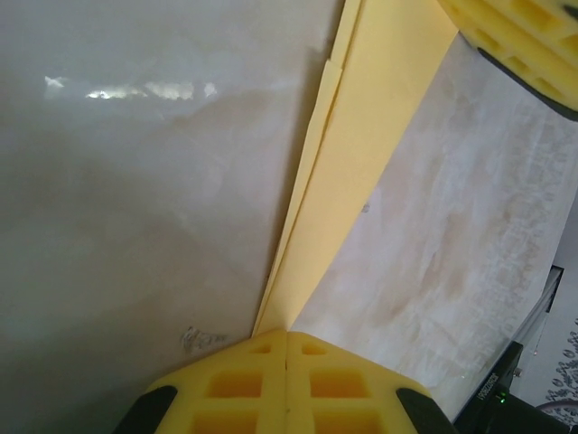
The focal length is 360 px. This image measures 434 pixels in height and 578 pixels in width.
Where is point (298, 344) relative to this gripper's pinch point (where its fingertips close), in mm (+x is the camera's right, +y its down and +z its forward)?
(3, -6, -12)

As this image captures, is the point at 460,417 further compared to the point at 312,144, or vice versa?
the point at 460,417

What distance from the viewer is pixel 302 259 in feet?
0.294

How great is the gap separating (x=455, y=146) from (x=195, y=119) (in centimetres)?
11.2

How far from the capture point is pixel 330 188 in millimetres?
89

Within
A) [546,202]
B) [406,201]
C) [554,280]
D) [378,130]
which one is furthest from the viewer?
[554,280]

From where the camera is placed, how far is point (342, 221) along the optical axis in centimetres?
9.7

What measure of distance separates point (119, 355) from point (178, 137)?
4.0 centimetres

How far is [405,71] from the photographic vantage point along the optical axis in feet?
0.315

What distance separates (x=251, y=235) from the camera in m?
0.076

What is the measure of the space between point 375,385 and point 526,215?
0.841 feet

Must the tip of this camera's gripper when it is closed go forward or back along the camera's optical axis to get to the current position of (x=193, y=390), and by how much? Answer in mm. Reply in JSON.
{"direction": "back", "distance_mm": 31}

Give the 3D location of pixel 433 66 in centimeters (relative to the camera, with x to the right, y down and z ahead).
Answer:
(4.4, -4.6, 10.5)

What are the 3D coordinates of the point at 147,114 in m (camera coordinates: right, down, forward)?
(-0.021, -0.016, 0.054)

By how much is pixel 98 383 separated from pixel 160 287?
0.064 ft

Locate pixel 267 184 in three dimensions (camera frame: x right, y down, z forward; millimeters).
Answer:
(-3, -7, 75)

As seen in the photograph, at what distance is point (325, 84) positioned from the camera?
0.077 m

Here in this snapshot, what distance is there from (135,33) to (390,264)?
106 mm

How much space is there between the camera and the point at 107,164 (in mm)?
52

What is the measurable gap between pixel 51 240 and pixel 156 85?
0.027 metres

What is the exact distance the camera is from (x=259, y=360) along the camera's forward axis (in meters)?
0.074

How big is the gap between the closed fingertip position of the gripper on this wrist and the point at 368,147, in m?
0.058

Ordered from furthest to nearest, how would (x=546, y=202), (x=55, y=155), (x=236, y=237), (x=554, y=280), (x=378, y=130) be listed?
(x=554, y=280), (x=546, y=202), (x=378, y=130), (x=236, y=237), (x=55, y=155)

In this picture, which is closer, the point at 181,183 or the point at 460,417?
the point at 181,183

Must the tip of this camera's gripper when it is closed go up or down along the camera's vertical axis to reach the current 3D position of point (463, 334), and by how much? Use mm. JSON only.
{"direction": "down", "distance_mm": 40}

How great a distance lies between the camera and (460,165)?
0.144m
